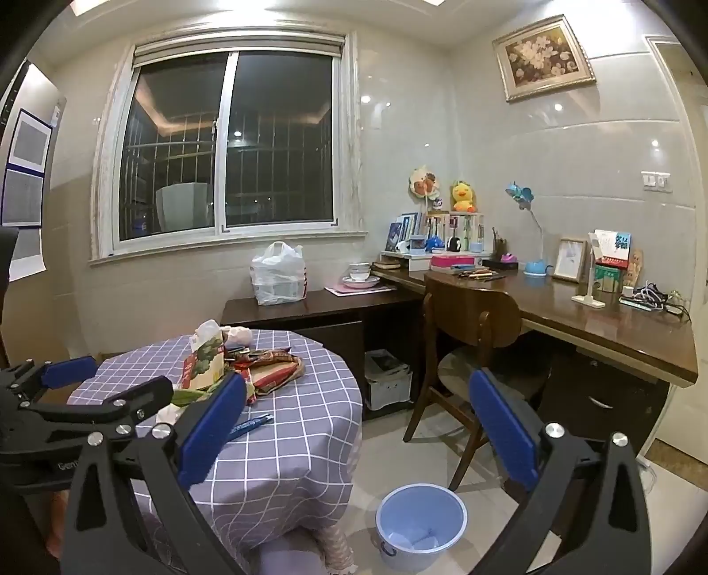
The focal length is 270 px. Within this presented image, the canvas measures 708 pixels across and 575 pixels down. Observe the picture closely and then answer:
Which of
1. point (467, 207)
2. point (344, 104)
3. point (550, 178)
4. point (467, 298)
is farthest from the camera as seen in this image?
point (467, 207)

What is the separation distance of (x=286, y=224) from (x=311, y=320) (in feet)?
2.108

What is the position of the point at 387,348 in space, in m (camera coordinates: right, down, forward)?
(0.188, 0.318, 1.626)

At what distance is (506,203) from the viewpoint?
4.648 feet

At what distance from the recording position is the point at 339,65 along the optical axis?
49.73 inches

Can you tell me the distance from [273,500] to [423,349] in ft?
3.840

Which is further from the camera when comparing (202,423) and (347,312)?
(347,312)

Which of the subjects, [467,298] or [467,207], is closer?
[467,298]

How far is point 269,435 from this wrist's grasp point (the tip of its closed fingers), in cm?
26.1

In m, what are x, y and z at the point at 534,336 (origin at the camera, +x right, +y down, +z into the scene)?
(0.830, 0.189, 1.067)

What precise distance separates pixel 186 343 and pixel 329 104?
60.75 inches

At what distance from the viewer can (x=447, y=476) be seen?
909mm

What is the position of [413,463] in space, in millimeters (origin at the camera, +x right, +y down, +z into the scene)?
(246, 731, 1011)

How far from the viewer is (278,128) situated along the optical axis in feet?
4.284

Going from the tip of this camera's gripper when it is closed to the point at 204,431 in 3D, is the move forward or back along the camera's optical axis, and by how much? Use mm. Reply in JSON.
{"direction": "back", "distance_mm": 56}

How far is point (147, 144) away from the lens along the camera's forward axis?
1.065 meters

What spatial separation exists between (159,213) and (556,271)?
2196 mm

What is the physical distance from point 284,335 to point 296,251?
0.644 meters

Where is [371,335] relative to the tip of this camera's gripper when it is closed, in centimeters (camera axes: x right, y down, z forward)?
(9.1, 20.2, 152.0)

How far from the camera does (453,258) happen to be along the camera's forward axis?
1.310 meters

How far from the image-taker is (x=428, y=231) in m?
1.517

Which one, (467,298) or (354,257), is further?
(354,257)

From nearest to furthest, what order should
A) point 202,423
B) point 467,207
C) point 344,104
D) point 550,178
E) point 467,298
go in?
point 202,423
point 467,298
point 550,178
point 344,104
point 467,207

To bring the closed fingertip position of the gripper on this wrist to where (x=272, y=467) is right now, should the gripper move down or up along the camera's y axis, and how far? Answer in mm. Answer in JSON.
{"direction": "down", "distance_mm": 159}

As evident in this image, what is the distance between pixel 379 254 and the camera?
62.73 inches

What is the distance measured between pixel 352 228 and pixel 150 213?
1225 mm

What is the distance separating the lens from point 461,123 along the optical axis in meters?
1.584
